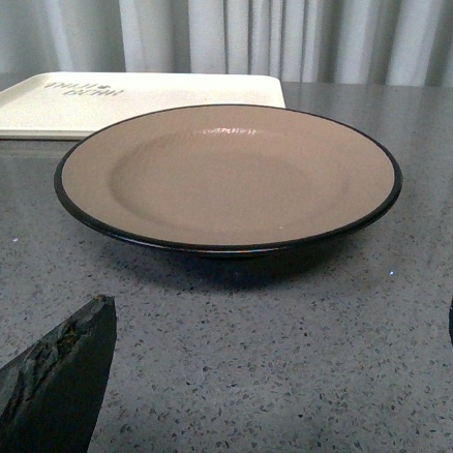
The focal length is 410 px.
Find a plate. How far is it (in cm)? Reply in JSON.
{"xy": [209, 180], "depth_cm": 31.9}
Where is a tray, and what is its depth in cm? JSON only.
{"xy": [61, 104], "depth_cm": 55.3}
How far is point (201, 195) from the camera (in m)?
0.301
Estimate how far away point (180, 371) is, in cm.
19.2
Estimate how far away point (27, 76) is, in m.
0.719
